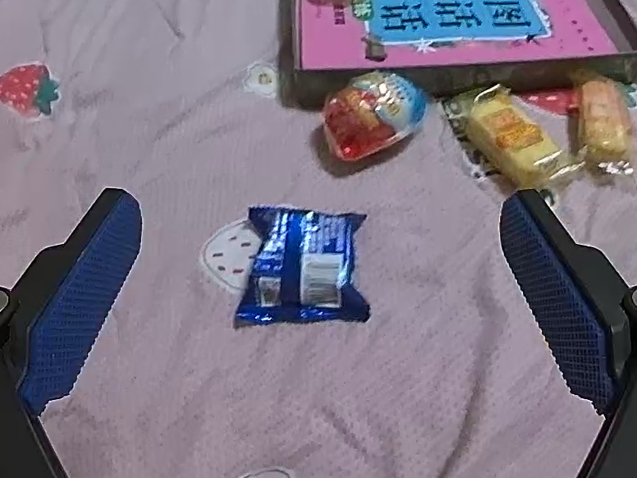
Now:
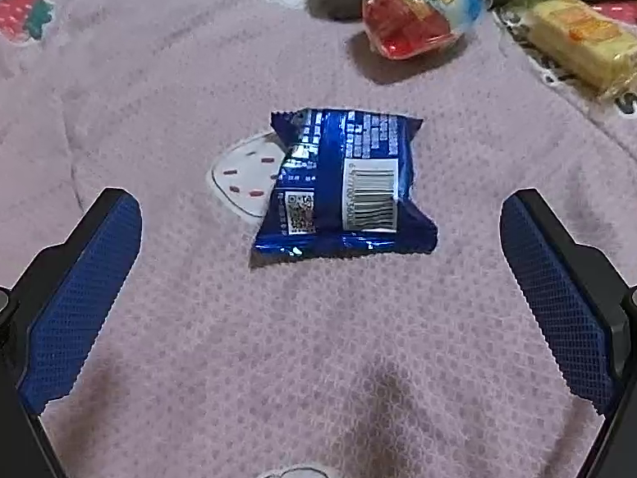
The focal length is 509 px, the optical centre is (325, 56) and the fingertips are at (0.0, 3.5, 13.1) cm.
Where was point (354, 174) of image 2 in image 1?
[310, 266]
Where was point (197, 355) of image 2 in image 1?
[194, 396]
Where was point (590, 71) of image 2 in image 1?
[510, 172]
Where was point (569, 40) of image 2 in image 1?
[495, 145]
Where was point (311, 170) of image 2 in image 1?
[278, 261]
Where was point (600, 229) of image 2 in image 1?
[496, 312]
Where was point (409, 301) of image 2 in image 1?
[347, 358]
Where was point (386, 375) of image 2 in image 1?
[329, 409]
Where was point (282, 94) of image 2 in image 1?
[256, 187]
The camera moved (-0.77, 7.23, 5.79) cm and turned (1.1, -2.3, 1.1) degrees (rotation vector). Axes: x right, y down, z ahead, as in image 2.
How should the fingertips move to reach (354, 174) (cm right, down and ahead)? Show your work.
In image 1: (310, 266)
Lens distortion: too large to triangulate
Estimated depth ≈ 20.1 cm
Right of the camera ≈ 1.2 cm
Down from the camera ≈ 4.8 cm
From the fingertips = (right, down, depth) - fingertips = (1.2, 4.8, 20.1) - (0.0, 3.5, 13.1) = (1.2, 1.3, 7.0) cm
Is that point where the fingertips would close? no
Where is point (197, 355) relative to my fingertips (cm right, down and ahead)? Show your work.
In image 1: (194, 396)
Lens distortion: too large to triangulate
Estimated depth ≈ 16.0 cm
Right of the camera ≈ -4.7 cm
Down from the camera ≈ 11.0 cm
From the fingertips = (right, down, depth) - fingertips = (-4.7, 11.0, 16.0) - (0.0, 3.5, 13.1) = (-4.7, 7.5, 2.9) cm
Is that point where the fingertips would close? no
